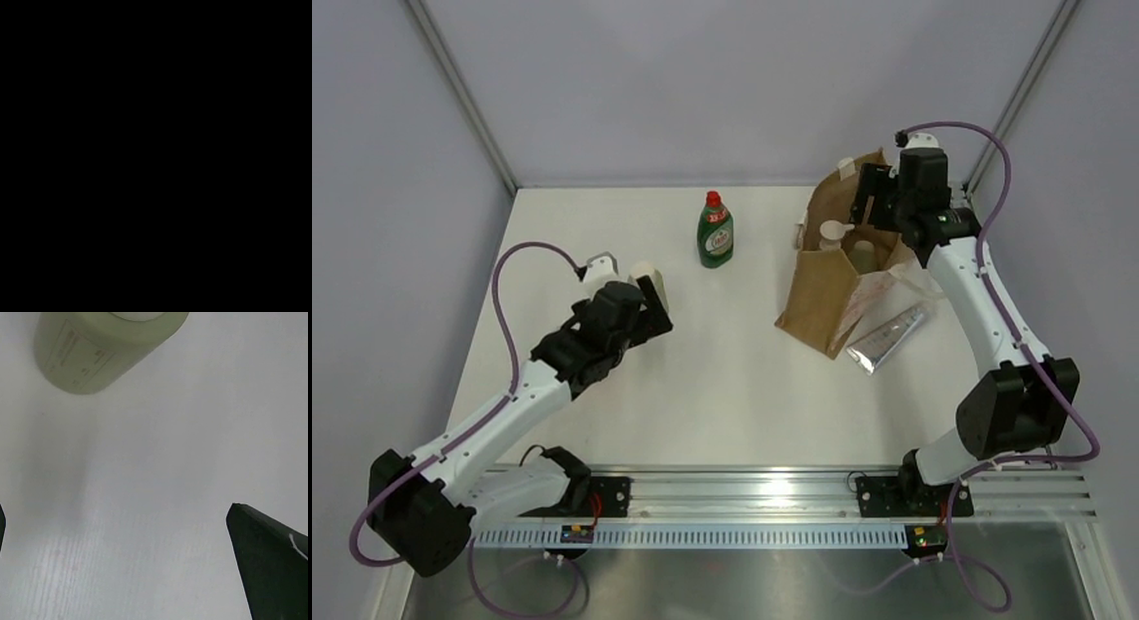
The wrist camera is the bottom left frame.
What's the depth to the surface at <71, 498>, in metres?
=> 0.286 m
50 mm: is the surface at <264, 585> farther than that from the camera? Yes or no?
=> yes
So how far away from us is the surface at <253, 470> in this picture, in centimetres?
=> 34.8 cm
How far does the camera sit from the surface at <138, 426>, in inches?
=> 12.1 in
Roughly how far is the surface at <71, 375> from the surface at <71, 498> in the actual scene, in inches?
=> 3.6 in
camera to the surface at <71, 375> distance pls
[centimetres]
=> 24.6 cm
